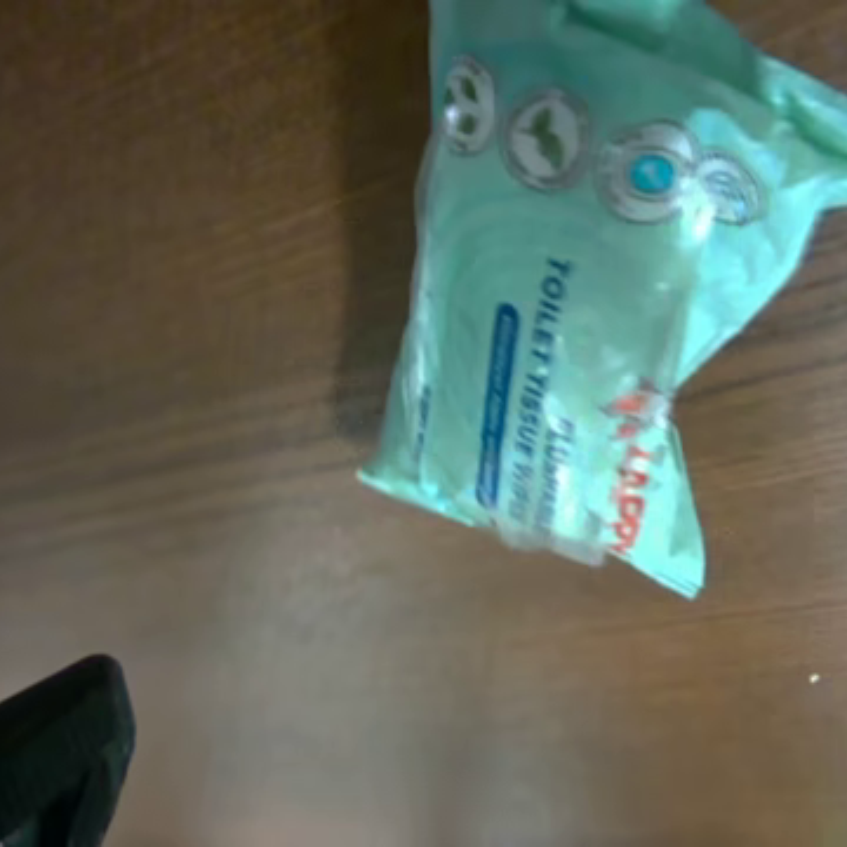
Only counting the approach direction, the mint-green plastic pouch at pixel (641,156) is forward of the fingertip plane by 0.04 metres.
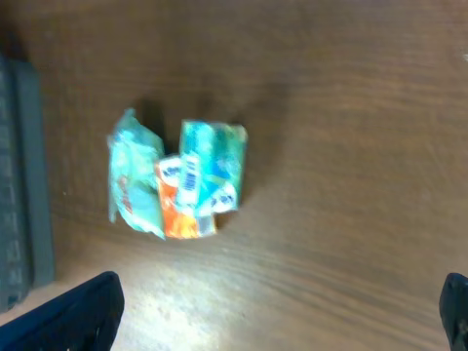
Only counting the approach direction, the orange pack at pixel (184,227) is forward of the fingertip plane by 0.17 metres.
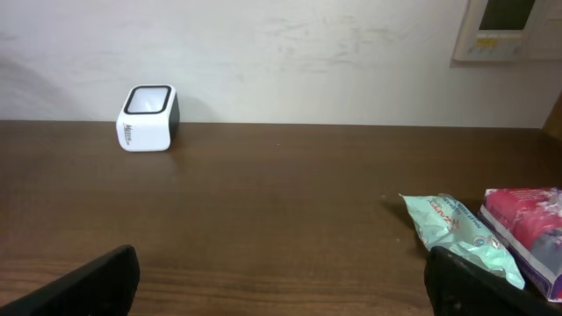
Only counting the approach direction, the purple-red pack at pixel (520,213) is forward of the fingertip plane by 0.17 metres.
